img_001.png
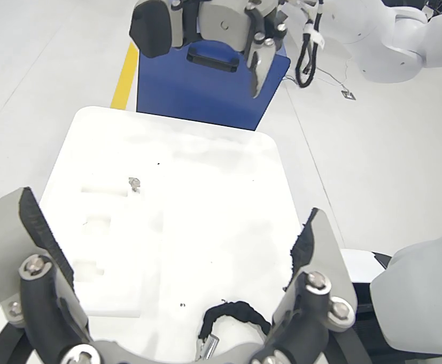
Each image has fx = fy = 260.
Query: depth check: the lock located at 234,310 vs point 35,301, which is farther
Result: The lock located at 234,310.
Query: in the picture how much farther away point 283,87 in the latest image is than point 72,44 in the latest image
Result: 19.1 in.
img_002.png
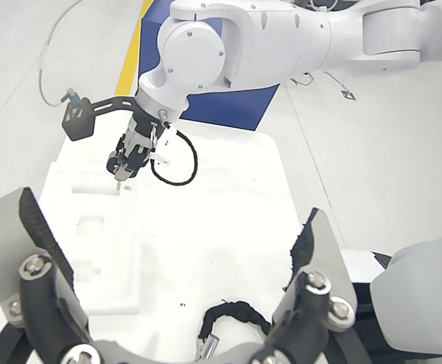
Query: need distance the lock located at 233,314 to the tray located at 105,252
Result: 10.1 in.
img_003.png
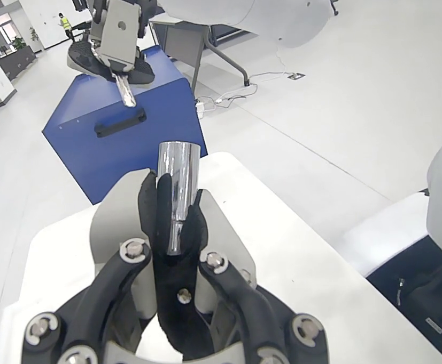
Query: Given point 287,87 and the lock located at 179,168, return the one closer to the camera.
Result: The lock located at 179,168.
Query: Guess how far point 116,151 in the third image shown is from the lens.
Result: 27.1 in.
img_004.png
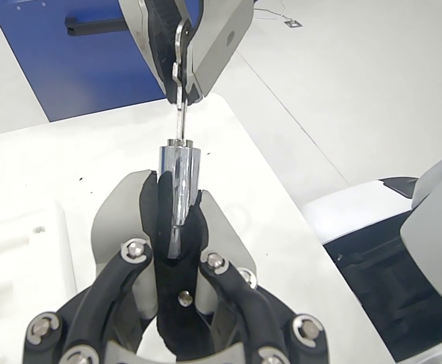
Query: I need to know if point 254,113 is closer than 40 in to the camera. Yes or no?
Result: No.
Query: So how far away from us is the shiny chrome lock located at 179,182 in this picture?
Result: 4.4 in.
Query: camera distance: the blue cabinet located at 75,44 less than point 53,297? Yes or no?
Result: No.
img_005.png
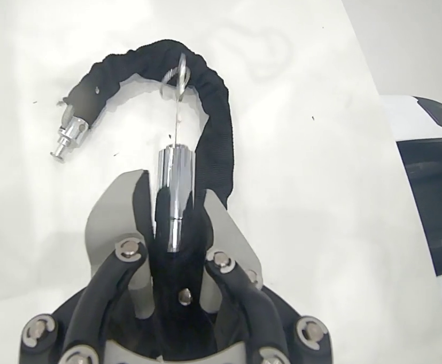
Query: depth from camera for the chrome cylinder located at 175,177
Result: 4.4 in.
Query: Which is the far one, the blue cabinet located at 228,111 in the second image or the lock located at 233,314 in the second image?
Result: The blue cabinet.
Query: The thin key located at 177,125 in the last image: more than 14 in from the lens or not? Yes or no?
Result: No.
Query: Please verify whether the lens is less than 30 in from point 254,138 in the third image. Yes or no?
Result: No.
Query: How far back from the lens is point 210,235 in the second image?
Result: 22.1 in.
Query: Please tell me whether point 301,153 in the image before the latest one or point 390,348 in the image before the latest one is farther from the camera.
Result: Point 301,153 in the image before the latest one.
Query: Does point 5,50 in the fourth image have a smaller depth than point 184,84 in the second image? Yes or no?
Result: No.
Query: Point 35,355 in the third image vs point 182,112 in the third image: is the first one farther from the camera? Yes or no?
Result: No.
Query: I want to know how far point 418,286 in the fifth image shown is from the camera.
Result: 9.6 in.
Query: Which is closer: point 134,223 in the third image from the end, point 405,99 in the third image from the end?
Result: Point 134,223 in the third image from the end.
